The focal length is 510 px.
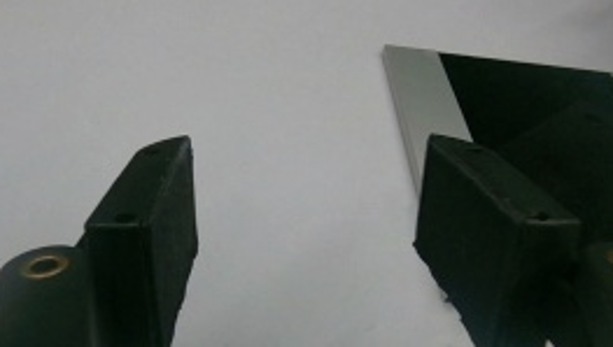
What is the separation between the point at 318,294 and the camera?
0.169 metres

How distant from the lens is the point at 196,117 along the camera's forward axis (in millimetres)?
231

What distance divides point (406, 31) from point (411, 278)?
20.2cm

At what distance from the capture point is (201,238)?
0.585ft

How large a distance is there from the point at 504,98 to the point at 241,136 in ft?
0.488

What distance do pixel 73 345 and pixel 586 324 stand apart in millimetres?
65

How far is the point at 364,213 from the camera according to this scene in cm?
20.1

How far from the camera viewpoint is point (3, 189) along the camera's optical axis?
180 mm

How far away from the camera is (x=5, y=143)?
198mm

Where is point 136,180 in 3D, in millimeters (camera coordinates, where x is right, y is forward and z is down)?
(-30, 88, 1)

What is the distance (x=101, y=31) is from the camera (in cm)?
27.6

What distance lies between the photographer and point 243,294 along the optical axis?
16.4 centimetres

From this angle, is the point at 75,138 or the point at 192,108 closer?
the point at 75,138

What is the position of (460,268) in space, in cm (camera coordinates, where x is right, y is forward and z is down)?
(2.7, 9.0, 1.7)

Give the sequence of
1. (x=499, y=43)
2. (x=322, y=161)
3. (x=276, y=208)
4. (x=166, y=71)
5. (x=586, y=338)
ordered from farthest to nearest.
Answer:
1. (x=499, y=43)
2. (x=166, y=71)
3. (x=322, y=161)
4. (x=276, y=208)
5. (x=586, y=338)

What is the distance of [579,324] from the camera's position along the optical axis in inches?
2.79

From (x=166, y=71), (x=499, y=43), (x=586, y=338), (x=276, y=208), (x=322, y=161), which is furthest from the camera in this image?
(x=499, y=43)

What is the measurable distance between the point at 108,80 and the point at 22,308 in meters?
0.202

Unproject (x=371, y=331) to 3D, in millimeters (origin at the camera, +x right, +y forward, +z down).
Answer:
(21, 162, 51)

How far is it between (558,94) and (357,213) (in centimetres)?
16.6

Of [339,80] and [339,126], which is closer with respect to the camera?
[339,126]

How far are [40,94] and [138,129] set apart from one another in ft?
0.171

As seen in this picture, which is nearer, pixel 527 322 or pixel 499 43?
pixel 527 322
